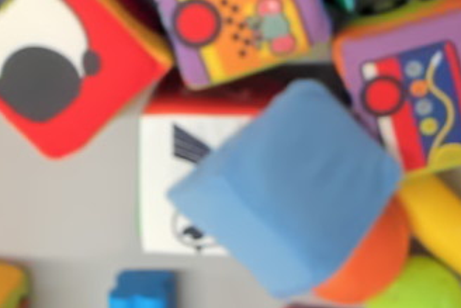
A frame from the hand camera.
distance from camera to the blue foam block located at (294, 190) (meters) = 0.328
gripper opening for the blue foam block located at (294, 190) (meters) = 0.089
